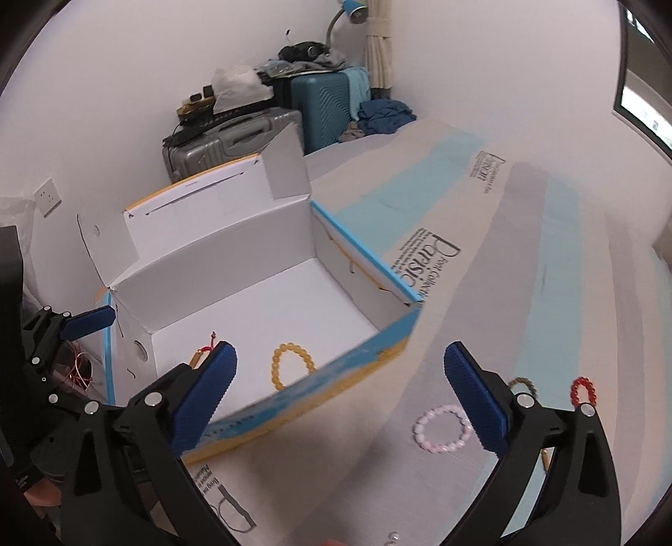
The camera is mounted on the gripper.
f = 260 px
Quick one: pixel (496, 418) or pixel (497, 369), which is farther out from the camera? Pixel (497, 369).
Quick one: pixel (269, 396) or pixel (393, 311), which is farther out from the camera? Pixel (393, 311).
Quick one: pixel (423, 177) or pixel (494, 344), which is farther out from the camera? Pixel (423, 177).
